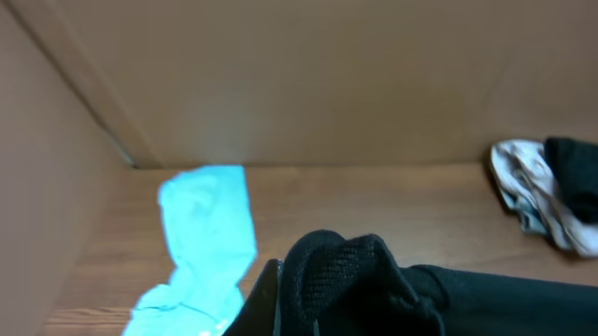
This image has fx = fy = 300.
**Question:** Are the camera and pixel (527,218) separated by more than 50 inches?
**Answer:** nope

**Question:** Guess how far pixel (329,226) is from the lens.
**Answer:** 28.0 inches

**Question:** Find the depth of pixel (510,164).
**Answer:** 28.2 inches

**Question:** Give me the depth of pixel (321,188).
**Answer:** 30.8 inches

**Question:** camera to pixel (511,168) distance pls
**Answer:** 28.1 inches

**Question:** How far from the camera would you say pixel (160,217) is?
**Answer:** 29.6 inches

